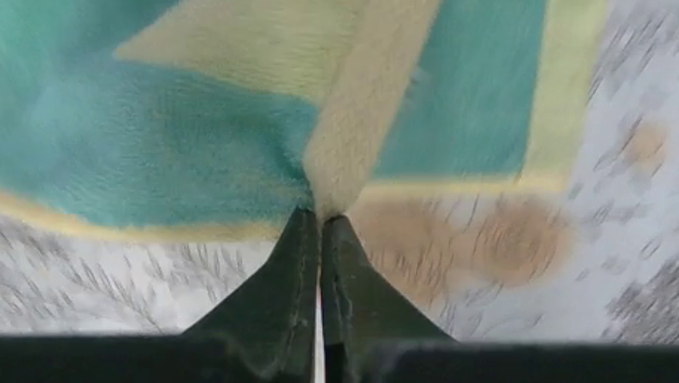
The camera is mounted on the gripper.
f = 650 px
**Question:** How far away does the spot at pixel (x=247, y=321) sit from the point where this was shot?
**Answer:** about 0.085 m

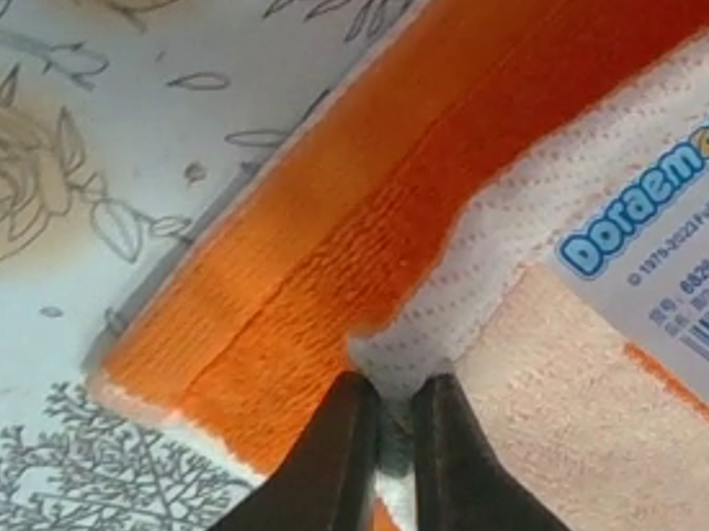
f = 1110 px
**Question:** How far away does the spot at pixel (x=578, y=24) sit from the point where this was shot?
**Answer:** about 0.171 m

